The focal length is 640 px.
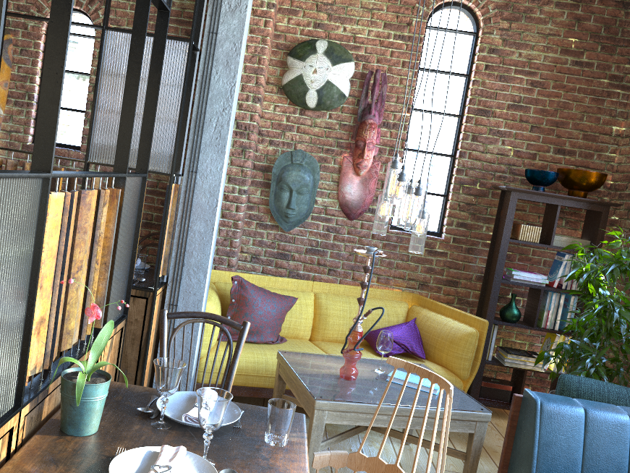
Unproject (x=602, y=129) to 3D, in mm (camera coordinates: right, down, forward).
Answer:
(2133, -803, 4967)

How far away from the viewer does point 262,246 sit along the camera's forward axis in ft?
16.2

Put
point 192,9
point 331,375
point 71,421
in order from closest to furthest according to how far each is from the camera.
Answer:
point 71,421 < point 331,375 < point 192,9

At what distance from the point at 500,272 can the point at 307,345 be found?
149 cm

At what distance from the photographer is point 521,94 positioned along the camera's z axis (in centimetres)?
493

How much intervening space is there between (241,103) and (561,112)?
94.3 inches

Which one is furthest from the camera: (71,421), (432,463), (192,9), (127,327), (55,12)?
(192,9)

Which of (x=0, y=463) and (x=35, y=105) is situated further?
(x=35, y=105)

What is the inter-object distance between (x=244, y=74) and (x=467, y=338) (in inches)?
93.1

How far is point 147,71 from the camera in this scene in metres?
3.08

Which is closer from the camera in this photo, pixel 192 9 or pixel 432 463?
pixel 432 463

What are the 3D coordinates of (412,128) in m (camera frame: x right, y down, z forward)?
(0.75, -0.84, 5.04)

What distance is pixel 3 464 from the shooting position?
4.99 ft

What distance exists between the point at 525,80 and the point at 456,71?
1.64ft

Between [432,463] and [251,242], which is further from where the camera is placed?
[251,242]

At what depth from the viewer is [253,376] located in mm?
3897

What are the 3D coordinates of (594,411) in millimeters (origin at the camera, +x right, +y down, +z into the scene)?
(1047, 658, 2518)

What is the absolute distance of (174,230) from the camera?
358 cm

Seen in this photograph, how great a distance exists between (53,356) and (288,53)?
345cm

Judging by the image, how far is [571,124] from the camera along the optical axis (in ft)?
16.3

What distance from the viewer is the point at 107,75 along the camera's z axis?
307cm

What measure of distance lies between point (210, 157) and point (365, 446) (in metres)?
1.93

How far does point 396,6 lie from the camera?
482cm
